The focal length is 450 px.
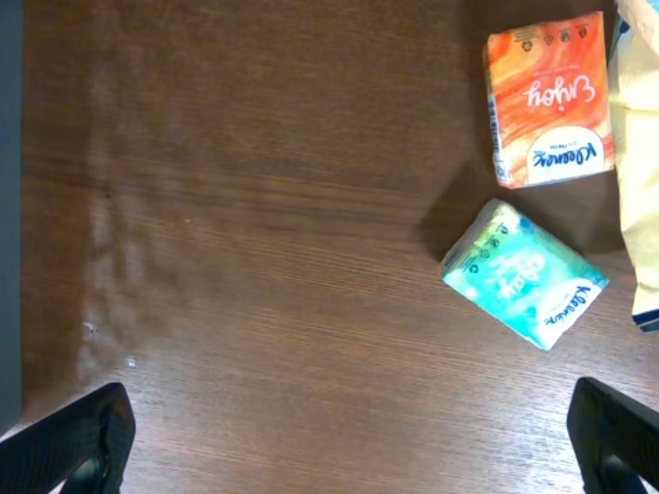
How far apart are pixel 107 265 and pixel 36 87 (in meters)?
0.112

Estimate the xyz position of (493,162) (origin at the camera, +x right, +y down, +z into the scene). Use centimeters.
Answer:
(9.3, -4.8, 24.6)

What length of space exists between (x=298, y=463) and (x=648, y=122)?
29.5cm

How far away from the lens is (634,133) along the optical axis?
0.681ft

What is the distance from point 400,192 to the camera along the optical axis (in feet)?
0.843

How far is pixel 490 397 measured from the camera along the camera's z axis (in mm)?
280

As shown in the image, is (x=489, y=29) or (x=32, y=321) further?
(x=32, y=321)

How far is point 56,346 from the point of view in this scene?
0.311 meters

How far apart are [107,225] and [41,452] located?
0.237 metres

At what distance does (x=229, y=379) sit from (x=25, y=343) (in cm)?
14.4

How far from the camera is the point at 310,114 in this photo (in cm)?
25.3

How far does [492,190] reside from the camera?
0.250 m

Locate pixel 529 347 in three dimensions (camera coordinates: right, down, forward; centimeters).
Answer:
(12.4, 6.3, 26.9)

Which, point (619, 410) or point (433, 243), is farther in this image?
point (433, 243)

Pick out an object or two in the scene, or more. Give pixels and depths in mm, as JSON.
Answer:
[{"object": "orange packet", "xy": [548, 99], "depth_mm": 207}, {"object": "teal packet", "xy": [525, 276], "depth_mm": 230}]

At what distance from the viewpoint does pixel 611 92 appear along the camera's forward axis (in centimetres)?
20.7

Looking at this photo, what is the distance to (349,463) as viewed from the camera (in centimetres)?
30.6

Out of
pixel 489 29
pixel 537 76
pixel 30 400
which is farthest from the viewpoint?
pixel 30 400
